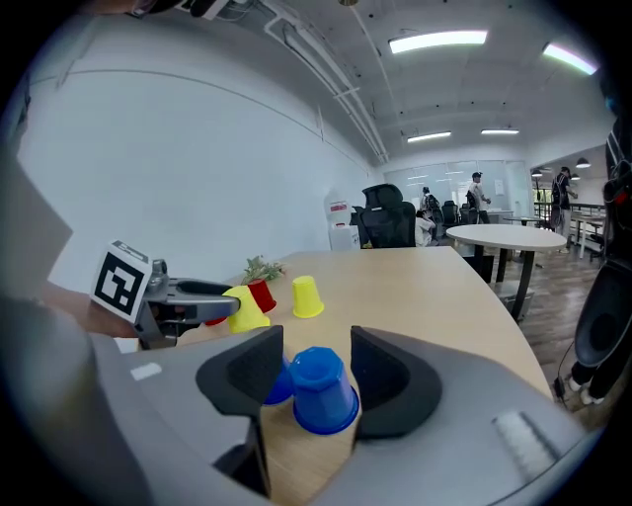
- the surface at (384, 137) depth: 3.83 metres.
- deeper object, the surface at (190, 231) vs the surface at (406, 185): The surface at (406, 185).
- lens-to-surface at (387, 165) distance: 4.29 metres.
